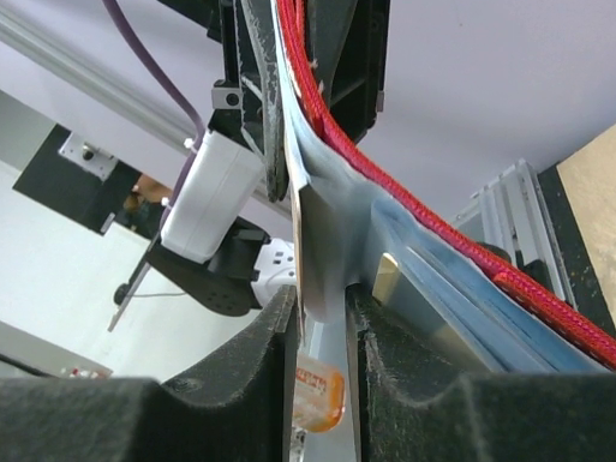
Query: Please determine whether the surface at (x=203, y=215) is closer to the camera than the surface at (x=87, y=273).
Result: yep
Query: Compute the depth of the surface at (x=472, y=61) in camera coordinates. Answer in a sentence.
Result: Its depth is about 604 mm.
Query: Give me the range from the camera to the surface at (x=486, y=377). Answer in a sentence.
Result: The depth is 34 mm.
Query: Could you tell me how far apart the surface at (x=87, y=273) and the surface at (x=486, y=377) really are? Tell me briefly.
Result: Looks like 3045 mm.
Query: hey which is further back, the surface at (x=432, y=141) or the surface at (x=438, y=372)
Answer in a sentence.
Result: That's the surface at (x=432, y=141).
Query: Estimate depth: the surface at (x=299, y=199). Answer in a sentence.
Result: That's 121 mm.
